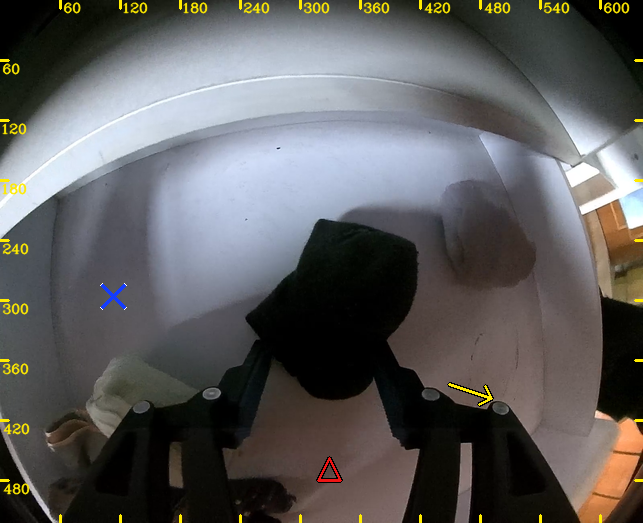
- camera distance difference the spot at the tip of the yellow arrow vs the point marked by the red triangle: 0.038 m.
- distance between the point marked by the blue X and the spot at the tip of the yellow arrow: 0.280 m.
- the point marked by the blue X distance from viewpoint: 0.108 m.
